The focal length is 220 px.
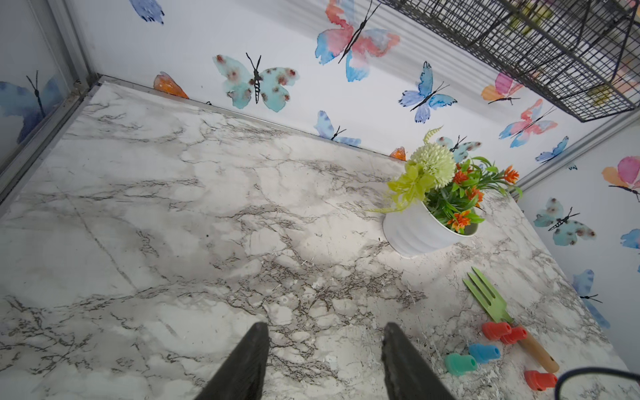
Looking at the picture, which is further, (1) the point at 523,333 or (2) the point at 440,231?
(1) the point at 523,333

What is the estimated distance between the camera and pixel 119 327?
22.0 centimetres

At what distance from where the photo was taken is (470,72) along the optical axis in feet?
1.543

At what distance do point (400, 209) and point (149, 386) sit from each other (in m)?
0.328

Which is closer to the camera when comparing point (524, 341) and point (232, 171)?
point (232, 171)

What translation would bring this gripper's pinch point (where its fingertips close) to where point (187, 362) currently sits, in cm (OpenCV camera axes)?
(-13.7, 9.9, 13.1)

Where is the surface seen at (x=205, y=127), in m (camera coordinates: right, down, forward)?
(-0.206, -0.125, 0.392)

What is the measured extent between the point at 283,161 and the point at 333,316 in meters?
0.264

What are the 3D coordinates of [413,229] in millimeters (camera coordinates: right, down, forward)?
(144, 39, 358)

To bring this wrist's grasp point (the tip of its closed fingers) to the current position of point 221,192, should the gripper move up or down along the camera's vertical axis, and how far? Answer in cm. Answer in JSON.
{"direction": "up", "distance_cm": 6.7}

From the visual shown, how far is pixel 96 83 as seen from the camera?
1.206 feet

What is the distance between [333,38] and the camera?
391mm

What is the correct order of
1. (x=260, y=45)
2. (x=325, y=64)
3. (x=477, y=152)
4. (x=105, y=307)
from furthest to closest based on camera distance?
(x=477, y=152) → (x=325, y=64) → (x=260, y=45) → (x=105, y=307)

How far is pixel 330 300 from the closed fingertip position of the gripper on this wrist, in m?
0.237

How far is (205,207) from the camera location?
31.8 centimetres

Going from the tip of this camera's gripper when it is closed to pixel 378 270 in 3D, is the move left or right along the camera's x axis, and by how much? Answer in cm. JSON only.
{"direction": "right", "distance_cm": 9.4}

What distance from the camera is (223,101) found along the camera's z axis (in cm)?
45.0

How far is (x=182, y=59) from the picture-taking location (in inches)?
15.18

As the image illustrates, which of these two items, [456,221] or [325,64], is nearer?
[456,221]

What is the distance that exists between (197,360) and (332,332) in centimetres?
15.6

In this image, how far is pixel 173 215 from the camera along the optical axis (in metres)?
0.295

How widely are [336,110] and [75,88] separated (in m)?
0.446

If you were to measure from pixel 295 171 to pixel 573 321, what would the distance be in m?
0.723

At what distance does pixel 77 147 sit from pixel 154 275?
0.651 feet

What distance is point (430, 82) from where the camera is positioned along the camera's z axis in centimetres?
47.8

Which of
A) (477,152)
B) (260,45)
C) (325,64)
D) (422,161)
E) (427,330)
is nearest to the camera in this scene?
(422,161)

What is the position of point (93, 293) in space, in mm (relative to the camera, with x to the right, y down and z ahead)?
(-232, 84, 226)
